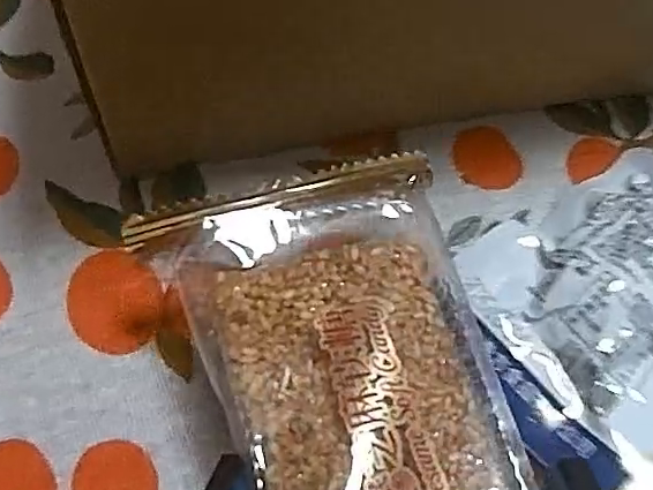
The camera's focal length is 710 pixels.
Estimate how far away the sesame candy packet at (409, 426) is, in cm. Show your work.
Actual span ≈ 4.6 cm
Edge pixels: (252, 471), (504, 400)
Span in pixels = √((504 - 252)² + (471 - 400)²) = 262 px
Depth = focal length · actual span / span in pixels = 710 · 4.6 / 262 = 12.5 cm
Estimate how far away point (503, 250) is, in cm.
17.2
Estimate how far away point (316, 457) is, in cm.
11.2
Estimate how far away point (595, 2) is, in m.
0.155
